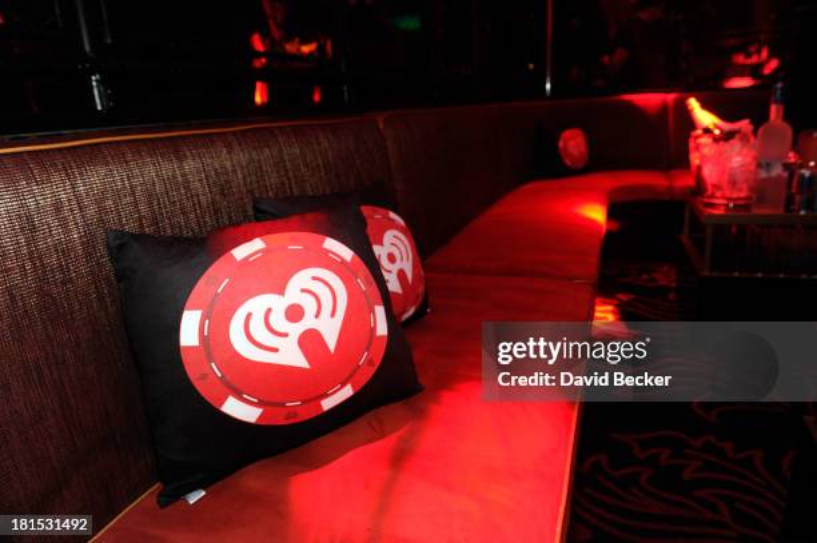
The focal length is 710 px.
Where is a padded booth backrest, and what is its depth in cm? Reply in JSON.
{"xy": [446, 167], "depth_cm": 221.7}
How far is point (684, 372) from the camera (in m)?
1.979
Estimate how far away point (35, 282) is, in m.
0.956
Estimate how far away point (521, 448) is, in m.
1.097
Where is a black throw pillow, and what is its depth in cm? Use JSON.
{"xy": [258, 339], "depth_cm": 103.5}
